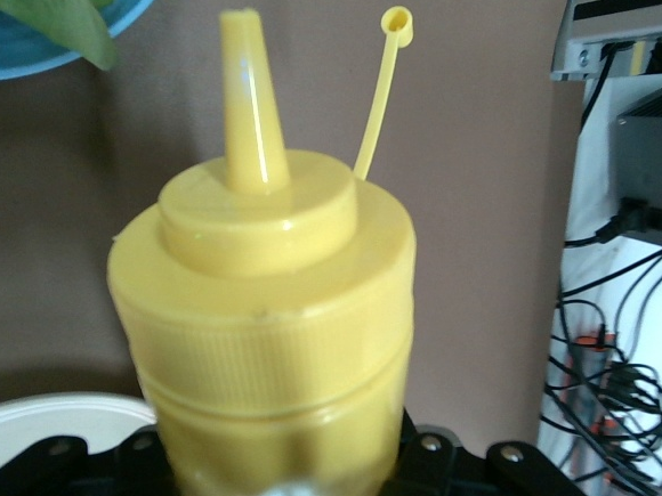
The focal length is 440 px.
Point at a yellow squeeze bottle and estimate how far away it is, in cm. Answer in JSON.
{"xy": [260, 284], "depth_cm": 6.7}
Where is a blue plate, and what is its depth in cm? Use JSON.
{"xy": [7, 48], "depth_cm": 16.9}
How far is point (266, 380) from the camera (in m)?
0.068
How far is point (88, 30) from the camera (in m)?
0.159
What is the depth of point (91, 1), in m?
0.172
